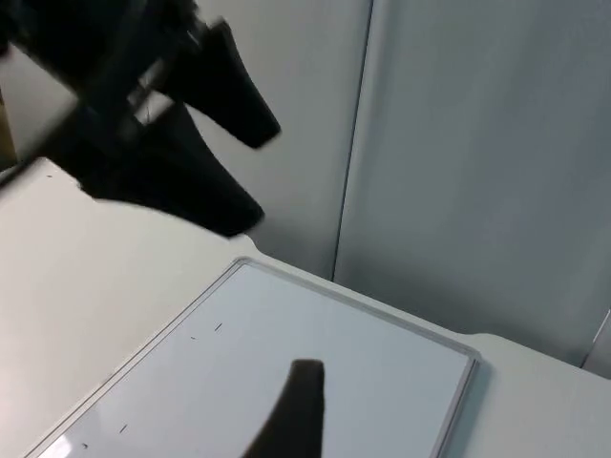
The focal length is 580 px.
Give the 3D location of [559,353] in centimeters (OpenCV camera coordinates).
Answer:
(36.6, 15.5, 84.3)

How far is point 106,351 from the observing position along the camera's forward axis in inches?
29.52

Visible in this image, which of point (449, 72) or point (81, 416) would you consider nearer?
point (81, 416)

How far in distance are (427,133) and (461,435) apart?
38.3cm

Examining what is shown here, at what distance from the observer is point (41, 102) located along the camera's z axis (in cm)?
115.7

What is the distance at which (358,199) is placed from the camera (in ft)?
2.912

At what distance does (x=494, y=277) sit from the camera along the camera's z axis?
835 millimetres

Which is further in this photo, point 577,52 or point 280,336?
point 280,336

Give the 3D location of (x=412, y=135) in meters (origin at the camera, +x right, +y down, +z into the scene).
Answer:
(0.146, -0.149, 0.784)

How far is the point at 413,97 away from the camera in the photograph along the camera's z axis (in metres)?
0.756

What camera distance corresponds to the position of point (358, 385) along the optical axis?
2.411 feet

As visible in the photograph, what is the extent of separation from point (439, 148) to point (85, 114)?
622 millimetres

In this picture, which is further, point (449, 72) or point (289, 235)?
point (289, 235)

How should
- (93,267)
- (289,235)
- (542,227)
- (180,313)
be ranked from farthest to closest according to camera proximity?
(289,235) → (93,267) → (180,313) → (542,227)

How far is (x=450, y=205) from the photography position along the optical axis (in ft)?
2.657

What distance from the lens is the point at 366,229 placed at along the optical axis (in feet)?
2.981

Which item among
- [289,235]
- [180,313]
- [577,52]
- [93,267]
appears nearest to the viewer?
[577,52]

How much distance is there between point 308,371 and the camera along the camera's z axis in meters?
0.108

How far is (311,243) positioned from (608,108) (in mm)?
491

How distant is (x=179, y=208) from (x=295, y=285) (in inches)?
24.79

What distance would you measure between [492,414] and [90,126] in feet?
2.110

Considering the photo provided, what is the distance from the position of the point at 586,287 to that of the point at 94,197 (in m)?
0.703

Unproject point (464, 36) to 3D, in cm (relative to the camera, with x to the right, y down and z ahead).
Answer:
(18.6, -24.4, 68.5)
